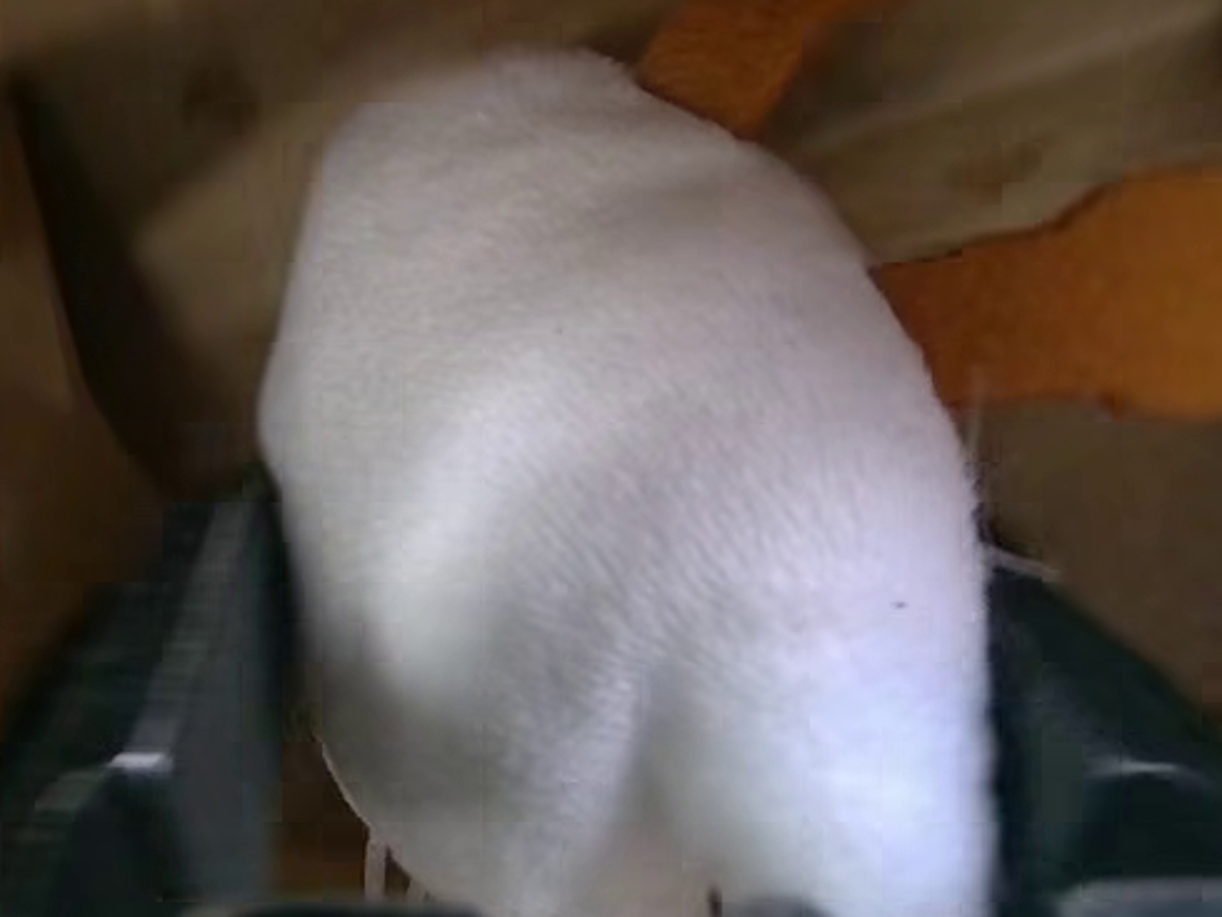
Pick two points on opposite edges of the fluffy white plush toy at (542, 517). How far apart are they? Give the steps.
Physical span ~ 5.5 cm
Edges: (289, 527), (976, 502)
Span in pixels = sqrt((976 - 289)**2 + (527 - 502)**2) = 687 px
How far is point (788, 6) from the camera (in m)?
0.10
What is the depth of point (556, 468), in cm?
6.8
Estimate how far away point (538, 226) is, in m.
0.08
